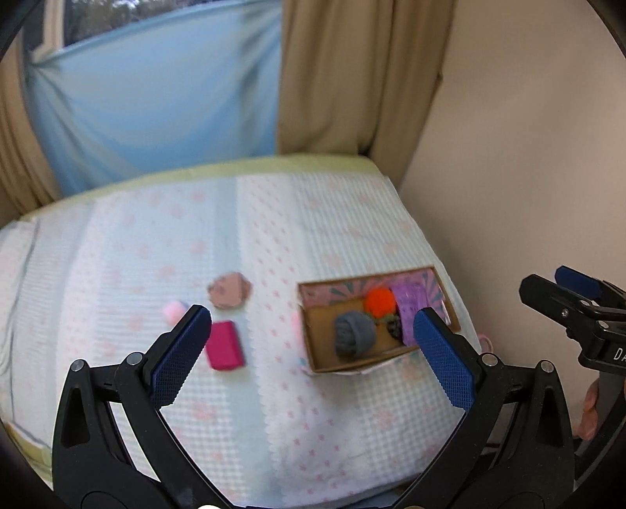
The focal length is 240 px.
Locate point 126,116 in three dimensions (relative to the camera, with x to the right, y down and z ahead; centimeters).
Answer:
(-75.1, -52.5, 65.2)

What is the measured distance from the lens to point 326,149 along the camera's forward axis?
0.847 meters

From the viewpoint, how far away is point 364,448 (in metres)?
0.333

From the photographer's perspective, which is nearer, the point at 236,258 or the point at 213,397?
the point at 213,397

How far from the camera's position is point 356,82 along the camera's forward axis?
24.83 inches

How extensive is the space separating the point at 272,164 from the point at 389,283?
0.597 m

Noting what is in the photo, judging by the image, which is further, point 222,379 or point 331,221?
point 331,221

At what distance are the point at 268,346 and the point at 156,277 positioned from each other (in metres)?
0.328

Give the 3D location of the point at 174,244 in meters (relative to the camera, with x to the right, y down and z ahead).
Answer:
(-0.370, -0.005, 0.576)

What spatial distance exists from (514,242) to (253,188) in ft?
2.640

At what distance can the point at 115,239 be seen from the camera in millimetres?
549

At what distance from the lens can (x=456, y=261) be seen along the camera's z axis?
720mm

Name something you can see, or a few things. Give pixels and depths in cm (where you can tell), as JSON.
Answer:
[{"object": "magenta block", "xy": [225, 345], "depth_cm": 41.5}, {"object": "grey yarn ball", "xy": [354, 333], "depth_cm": 42.9}, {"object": "bed", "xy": [273, 410], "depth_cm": 37.3}, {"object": "purple packet", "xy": [411, 309]}, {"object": "orange pom-pom", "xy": [378, 301], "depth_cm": 48.3}, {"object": "pink pom-pom", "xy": [175, 311], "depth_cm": 43.0}]

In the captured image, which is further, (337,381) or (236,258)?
(236,258)

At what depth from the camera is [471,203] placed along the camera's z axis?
635mm

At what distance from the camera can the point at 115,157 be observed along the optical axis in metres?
0.754

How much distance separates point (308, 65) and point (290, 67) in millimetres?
58

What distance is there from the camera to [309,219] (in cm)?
68.8
